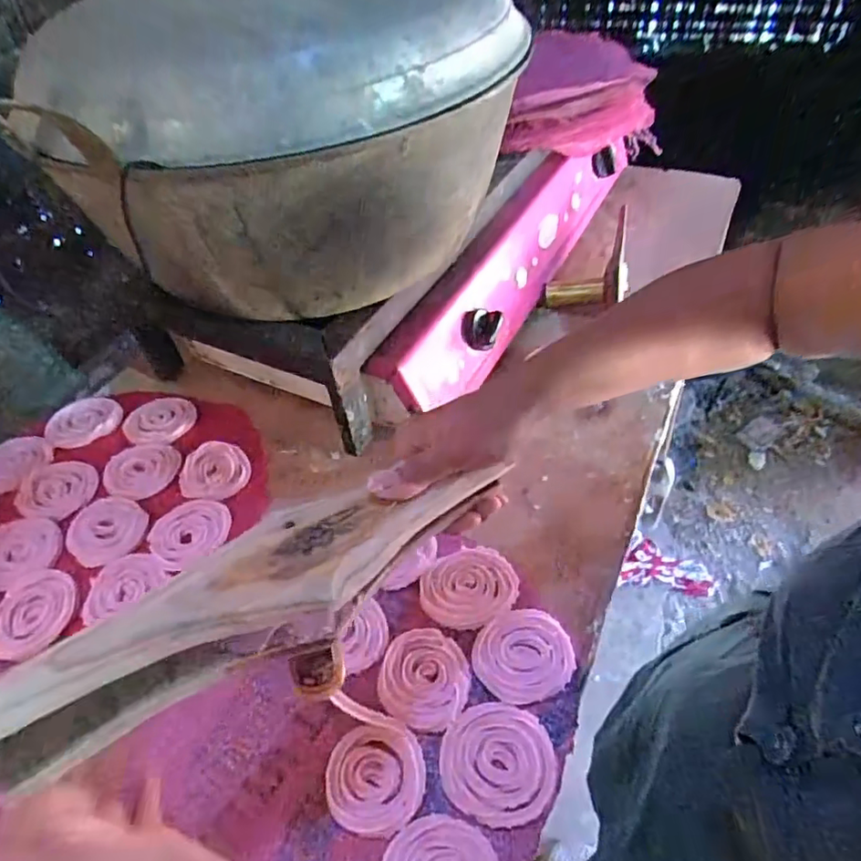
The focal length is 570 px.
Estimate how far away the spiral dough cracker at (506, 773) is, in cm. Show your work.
Endpoints: (498, 703), (498, 828)
Physical size ≈ 8.8 cm
Apparent size = 828 − 703 = 125 px
Distance = focal length × physical size ÷ apparent size = 570 × 8.8 ÷ 125 = 40.1 cm
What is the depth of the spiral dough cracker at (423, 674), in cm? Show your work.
Endpoints: (424, 628), (424, 733)
Physical size ≈ 8.1 cm
Apparent size = 733 − 628 = 105 px
Distance = focal length × physical size ÷ apparent size = 570 × 8.1 ÷ 105 = 44.0 cm
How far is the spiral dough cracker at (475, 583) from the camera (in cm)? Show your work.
Endpoints: (419, 588), (519, 588)
Physical size ≈ 8.6 cm
Apparent size = 519 − 419 = 100 px
Distance = focal length × physical size ÷ apparent size = 570 × 8.6 ÷ 100 = 49.0 cm
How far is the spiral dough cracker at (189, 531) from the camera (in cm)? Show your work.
Endpoints: (151, 553), (228, 509)
Physical size ≈ 8.6 cm
Apparent size = √((228 − 151)² + (553 − 509)²) = 89 px
Distance = focal length × physical size ÷ apparent size = 570 × 8.6 ÷ 89 = 55.1 cm
